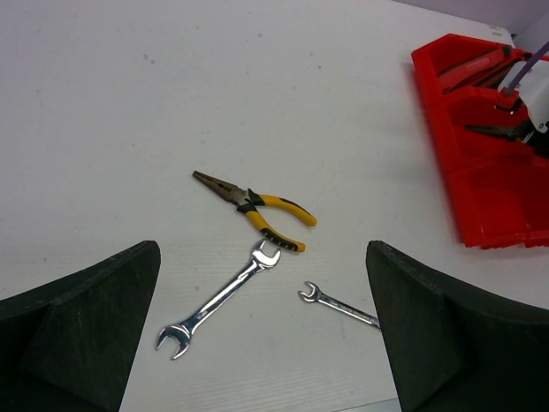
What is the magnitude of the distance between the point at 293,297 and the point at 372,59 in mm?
444

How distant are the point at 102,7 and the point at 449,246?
1.958ft

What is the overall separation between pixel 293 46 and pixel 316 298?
39.7cm

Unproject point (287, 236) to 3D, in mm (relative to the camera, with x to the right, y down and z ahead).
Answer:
(17, 38, 433)

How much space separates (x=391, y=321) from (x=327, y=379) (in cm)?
30.9

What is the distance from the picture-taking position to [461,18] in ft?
2.49

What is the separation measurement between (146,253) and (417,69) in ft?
2.01

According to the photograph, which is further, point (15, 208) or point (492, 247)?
point (492, 247)

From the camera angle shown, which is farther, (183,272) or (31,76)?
(31,76)

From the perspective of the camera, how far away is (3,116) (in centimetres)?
38.0

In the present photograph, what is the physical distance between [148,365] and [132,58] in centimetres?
37.8

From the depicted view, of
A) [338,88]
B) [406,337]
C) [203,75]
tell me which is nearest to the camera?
[406,337]

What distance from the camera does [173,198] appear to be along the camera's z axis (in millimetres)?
406

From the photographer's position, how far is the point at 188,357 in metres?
0.35

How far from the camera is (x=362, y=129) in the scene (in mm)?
539

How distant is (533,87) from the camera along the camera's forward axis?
0.38m

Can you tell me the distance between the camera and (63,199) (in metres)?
0.37

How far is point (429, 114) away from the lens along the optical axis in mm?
577

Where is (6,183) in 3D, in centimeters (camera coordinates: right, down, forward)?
(-27.9, -2.3, 35.6)

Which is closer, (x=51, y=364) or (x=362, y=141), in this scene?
(x=51, y=364)

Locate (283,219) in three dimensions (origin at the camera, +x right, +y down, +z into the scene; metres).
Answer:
(0.011, 0.017, 0.440)

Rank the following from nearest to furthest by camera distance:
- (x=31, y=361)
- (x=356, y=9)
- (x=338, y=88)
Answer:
(x=31, y=361)
(x=338, y=88)
(x=356, y=9)

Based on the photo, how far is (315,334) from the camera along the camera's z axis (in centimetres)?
39.9
